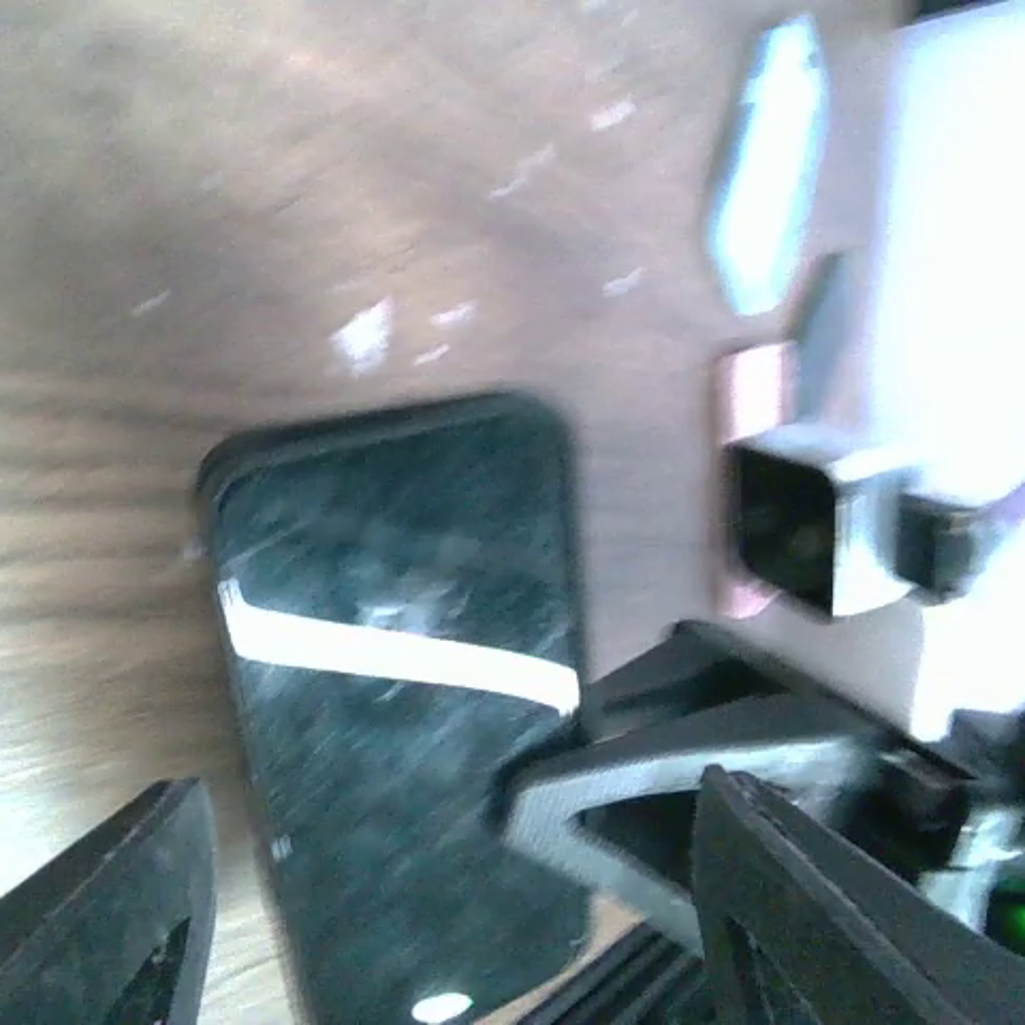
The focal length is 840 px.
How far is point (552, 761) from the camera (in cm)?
18.5
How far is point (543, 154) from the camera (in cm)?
30.5
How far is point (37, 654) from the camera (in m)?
0.173
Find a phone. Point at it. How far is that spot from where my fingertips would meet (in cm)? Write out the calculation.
Where the fingertips would meet: at (453, 824), depth ≈ 9.5 cm
Phone: at (393, 545), depth ≈ 15.8 cm
Ahead = object depth - fingertip depth = 15.8 - 9.5 = 6.3 cm
Right of the fingertips ≈ -1.1 cm
Down from the fingertips ≈ -3.0 cm
Straight-line distance = √(ahead² + right² + down²) = √(6.3² + (-1.1)² + (-3.0)²) = 7.1 cm
